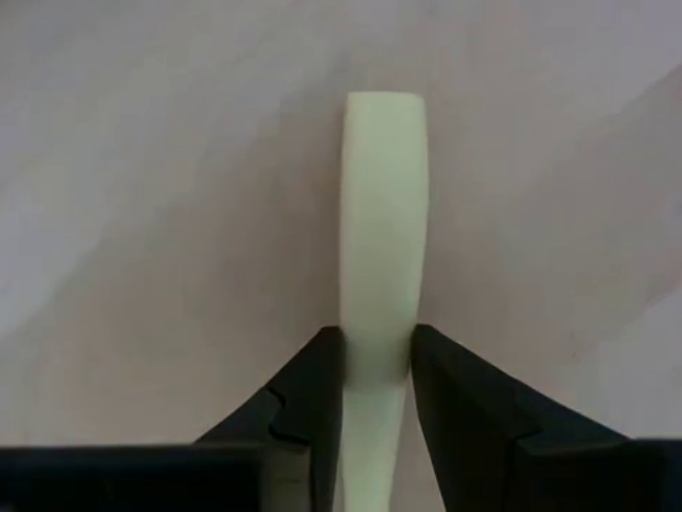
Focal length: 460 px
Operator: Taking pixel <70, 471> as the closer one, how much farther is pixel <0, 256> (mm)? Number only.
Robot: 66
Operator: What is the distance between the camera and pixel <84, 430> (mm)? Number only.
Robot: 109
Operator: Is it the case that pixel <307, 286> lies farther from the camera than pixel <287, 380>?
Robot: yep
Operator: Report the depth value at pixel <328, 215>. Answer in mm. Number only.
Robot: 107
